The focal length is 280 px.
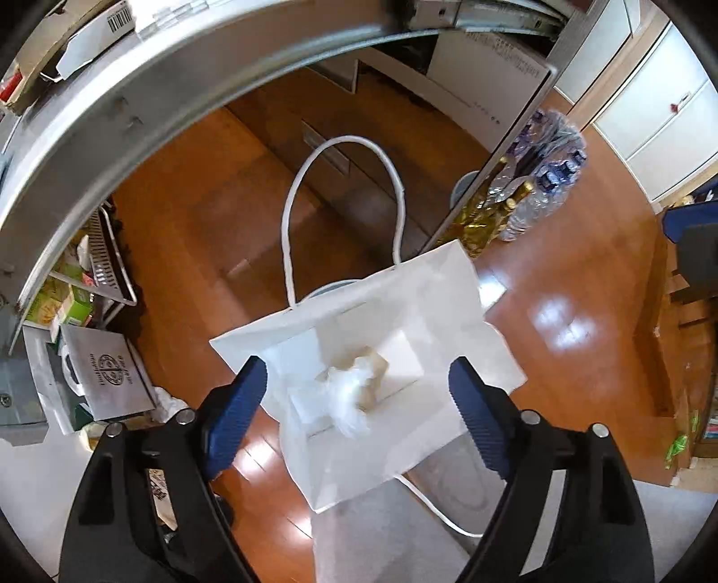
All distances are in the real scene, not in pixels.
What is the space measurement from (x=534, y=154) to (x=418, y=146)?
0.572 meters

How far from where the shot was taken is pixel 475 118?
0.704 ft

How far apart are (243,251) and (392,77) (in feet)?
2.120

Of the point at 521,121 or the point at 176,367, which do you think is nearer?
the point at 521,121

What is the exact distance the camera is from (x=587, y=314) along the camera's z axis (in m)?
0.812

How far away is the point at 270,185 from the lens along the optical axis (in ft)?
2.673

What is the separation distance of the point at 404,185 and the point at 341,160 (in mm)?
172

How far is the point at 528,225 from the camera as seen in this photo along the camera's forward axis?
0.721 metres

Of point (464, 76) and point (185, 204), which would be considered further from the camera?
point (185, 204)

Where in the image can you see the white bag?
(430, 287)

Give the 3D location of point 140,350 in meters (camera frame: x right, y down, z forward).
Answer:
(-0.676, 0.180, 0.655)

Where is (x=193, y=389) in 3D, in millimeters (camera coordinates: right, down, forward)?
(-464, 277, 655)

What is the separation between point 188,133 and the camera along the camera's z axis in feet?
2.785

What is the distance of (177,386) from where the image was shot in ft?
2.130

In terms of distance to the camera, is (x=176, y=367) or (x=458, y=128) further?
(x=176, y=367)

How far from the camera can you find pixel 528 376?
2.442 feet

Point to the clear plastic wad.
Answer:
[348,396]

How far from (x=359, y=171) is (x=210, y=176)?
632mm

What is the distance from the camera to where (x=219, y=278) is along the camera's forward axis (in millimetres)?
736
